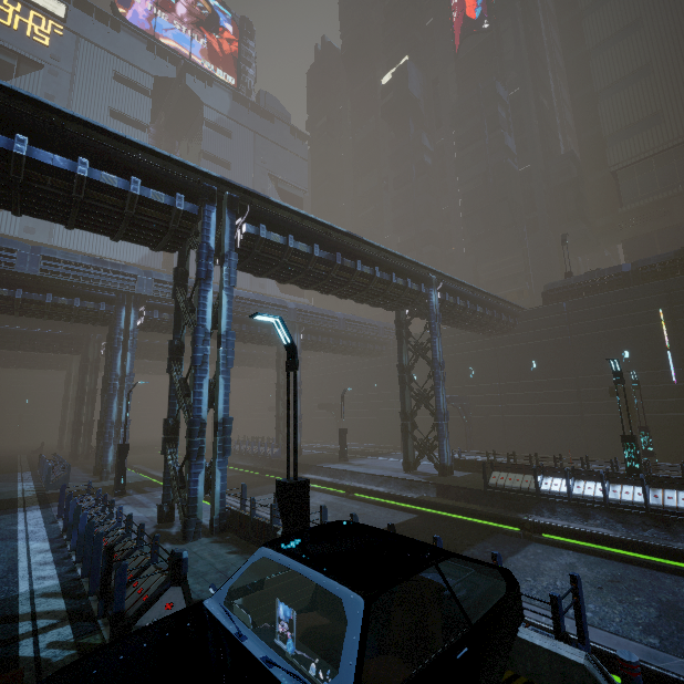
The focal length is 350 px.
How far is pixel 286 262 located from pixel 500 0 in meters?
65.2

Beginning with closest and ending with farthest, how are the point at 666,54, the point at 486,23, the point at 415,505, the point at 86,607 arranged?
the point at 86,607, the point at 415,505, the point at 666,54, the point at 486,23

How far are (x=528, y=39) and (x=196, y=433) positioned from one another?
69.1 metres

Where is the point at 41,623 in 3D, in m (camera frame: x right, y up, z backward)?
(-5.65, -5.30, -6.69)

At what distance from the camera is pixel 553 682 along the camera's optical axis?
4191 millimetres

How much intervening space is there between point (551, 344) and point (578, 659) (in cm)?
2818

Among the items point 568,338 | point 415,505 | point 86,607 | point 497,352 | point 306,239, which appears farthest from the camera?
point 497,352

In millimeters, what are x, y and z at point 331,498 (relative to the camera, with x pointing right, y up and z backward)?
(-582, -9007, -20265)

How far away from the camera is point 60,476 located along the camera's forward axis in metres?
20.4

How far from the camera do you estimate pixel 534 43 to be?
51.4 metres

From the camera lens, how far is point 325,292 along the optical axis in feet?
63.2

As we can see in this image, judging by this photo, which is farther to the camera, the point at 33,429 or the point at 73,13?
the point at 33,429

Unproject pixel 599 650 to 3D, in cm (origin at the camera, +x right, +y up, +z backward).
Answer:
(445, -533, -600)

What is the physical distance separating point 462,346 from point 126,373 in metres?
27.9

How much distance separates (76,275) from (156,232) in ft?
44.6

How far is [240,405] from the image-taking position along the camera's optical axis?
67.5 metres

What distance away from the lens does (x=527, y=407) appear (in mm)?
29038

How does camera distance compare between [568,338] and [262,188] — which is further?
[262,188]

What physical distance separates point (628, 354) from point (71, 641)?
3122cm

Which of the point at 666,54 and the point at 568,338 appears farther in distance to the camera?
the point at 666,54

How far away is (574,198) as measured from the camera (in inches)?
1753

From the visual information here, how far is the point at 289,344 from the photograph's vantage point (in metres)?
7.25

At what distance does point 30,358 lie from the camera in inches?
1713
